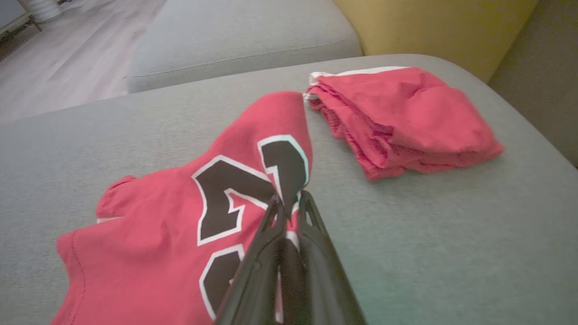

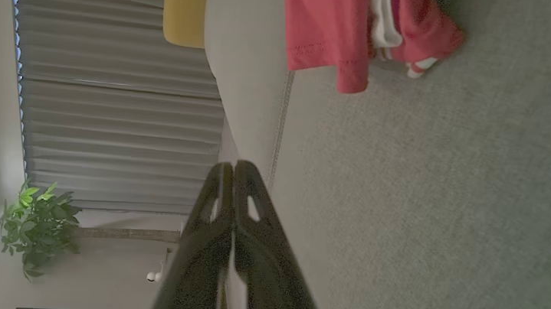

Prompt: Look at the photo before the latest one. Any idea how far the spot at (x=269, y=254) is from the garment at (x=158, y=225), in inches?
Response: About 4.5 inches.

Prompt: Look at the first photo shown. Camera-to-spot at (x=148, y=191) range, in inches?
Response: About 6.9 inches.

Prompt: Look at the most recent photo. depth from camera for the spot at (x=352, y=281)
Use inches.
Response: About 9.5 inches.

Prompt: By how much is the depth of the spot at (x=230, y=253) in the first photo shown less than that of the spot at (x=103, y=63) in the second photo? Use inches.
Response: 132.7 inches.

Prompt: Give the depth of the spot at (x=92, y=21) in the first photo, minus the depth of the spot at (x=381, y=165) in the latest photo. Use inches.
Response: 66.0 inches.

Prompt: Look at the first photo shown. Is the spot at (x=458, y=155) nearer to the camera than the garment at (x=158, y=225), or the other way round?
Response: The garment at (x=158, y=225).

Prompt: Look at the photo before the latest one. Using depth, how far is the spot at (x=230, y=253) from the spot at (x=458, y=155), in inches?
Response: About 8.3 inches.

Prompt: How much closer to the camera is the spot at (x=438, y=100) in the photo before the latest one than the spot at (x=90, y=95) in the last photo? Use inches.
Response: 132.5 inches.

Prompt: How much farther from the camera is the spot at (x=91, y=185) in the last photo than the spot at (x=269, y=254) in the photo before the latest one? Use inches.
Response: 154.5 inches.

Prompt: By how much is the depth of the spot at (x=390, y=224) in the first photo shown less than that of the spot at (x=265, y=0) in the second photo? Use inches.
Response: 18.4 inches.

